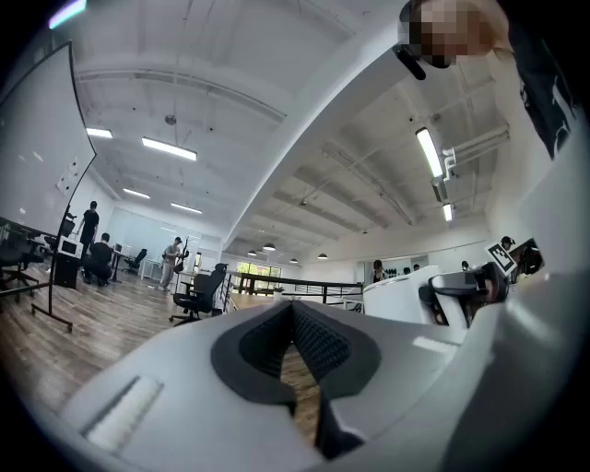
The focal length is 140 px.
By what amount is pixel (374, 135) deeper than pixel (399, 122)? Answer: roughly 1.3ft
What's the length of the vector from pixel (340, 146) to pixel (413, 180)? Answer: roughly 7.8ft
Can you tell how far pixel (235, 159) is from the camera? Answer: roughly 10.2ft
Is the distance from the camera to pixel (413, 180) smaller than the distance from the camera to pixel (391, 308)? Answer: no
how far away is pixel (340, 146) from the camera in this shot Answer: roughly 7.4ft
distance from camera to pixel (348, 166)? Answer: roughly 8.9ft
